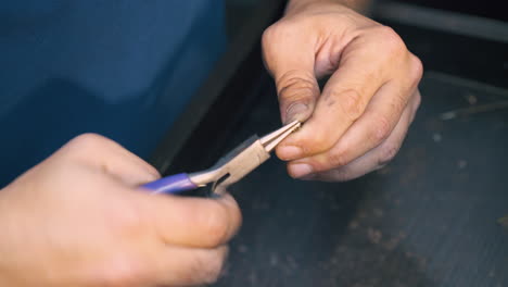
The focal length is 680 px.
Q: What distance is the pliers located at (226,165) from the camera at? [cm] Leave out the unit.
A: 33.4
